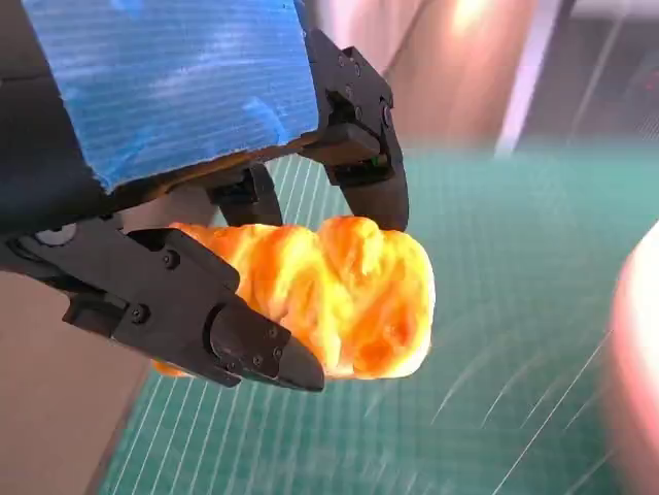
[INFO] the spot at pixel (x=448, y=258)/the spot at pixel (x=421, y=447) farther from lens: The spot at pixel (x=448, y=258)
[INFO] camera range to the spot at pixel (x=550, y=283): 296 mm
[INFO] range to the spot at pixel (x=336, y=386): 249 mm
[INFO] the spot at pixel (x=541, y=463) z distance from camera: 213 mm
[INFO] depth to the spot at pixel (x=429, y=398): 240 mm
[INFO] camera depth of the spot at pixel (x=573, y=468): 211 mm
